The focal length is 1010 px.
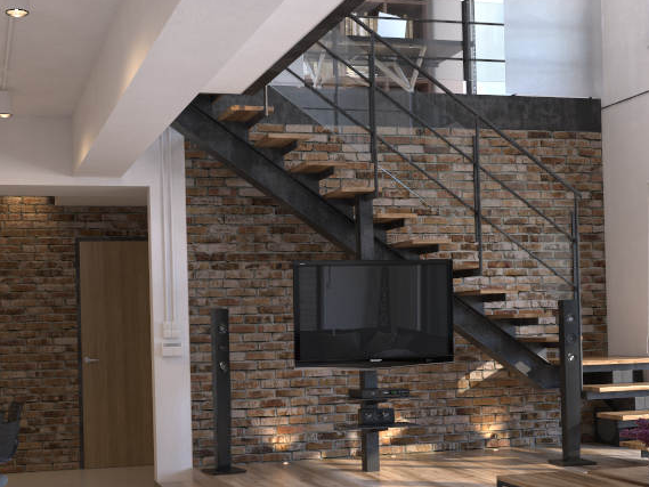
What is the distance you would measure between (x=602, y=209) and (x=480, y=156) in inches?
76.5

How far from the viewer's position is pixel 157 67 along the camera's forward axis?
14.7ft

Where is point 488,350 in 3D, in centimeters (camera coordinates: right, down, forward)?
(127, 84, 796)

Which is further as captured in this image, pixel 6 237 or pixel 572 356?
pixel 6 237

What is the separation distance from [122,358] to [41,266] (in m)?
1.12

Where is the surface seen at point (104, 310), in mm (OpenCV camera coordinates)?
(-2030, 617, 9196)

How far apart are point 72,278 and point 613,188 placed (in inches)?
190

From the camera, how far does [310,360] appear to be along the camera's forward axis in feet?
22.9

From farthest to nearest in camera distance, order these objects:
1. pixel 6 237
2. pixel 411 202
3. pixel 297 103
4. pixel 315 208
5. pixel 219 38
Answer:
pixel 6 237 → pixel 411 202 → pixel 315 208 → pixel 297 103 → pixel 219 38

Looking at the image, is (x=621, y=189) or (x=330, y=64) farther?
(x=621, y=189)

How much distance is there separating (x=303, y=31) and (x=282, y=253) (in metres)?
2.68

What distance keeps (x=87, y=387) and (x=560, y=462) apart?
4.24 meters

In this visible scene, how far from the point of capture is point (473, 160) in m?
7.50

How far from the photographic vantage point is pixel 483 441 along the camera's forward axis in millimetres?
8420

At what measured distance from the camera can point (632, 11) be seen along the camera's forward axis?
28.4ft

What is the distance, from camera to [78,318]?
29.9 feet

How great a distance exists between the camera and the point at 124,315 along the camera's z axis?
9.25 metres

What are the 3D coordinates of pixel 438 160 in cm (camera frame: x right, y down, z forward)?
(81, -59, 742)

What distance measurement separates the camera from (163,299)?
7.64 m

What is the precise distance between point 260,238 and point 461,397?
7.02ft

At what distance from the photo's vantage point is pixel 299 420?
7.91 m

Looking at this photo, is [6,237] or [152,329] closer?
[152,329]

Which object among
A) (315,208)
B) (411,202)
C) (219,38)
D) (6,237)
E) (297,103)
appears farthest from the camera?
(6,237)
